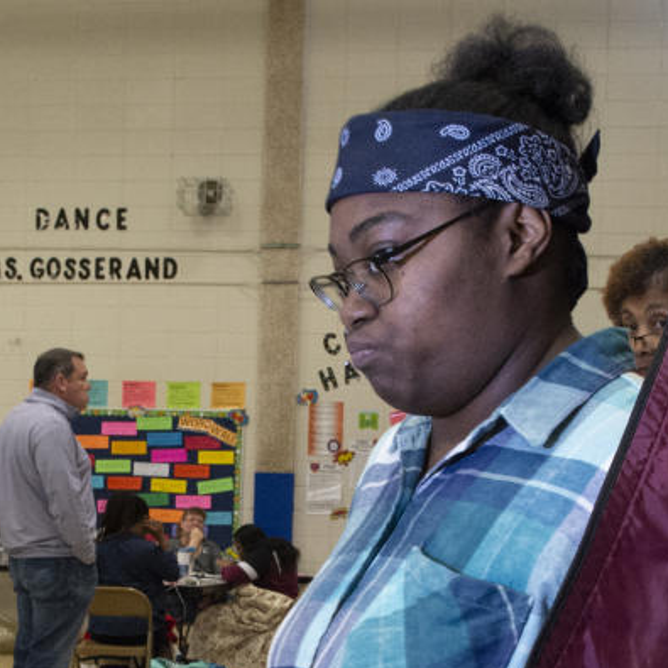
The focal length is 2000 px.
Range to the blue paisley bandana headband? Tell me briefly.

About 1.55m.

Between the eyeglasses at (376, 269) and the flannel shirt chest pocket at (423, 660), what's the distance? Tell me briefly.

Just about 0.31m.

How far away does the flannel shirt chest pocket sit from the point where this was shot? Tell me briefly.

1.50m, roughly.

